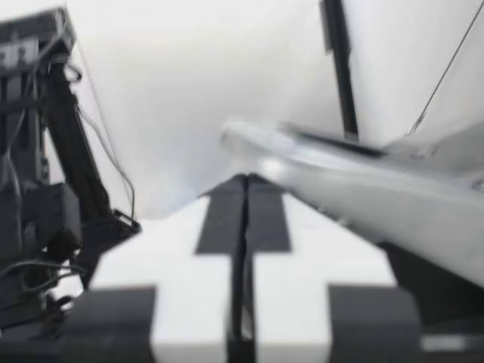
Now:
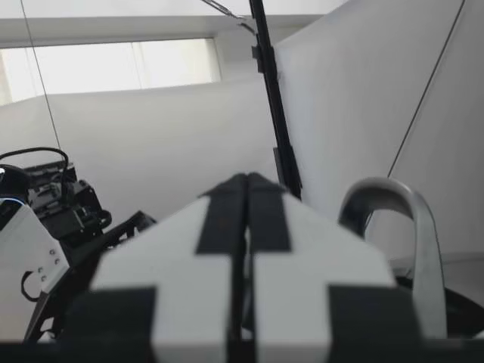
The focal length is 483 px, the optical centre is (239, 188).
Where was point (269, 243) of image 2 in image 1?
on the gripper
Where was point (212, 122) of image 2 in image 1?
out of view
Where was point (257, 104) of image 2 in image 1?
out of view
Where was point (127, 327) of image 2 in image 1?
on the gripper
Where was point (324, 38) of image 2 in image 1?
out of view
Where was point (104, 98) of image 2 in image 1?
out of view
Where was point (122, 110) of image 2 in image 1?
out of view
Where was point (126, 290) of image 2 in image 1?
on the gripper
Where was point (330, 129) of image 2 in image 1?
out of view
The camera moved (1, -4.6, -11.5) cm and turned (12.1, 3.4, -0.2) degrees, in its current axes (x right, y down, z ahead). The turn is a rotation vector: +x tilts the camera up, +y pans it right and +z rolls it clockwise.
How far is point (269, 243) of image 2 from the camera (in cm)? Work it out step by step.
Same point in image 1: it moves with the camera, so can't triangulate
Depth ≈ 7.8 cm
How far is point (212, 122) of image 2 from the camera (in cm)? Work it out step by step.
Same point in image 1: out of view, so can't triangulate
Depth ≈ 97.0 cm
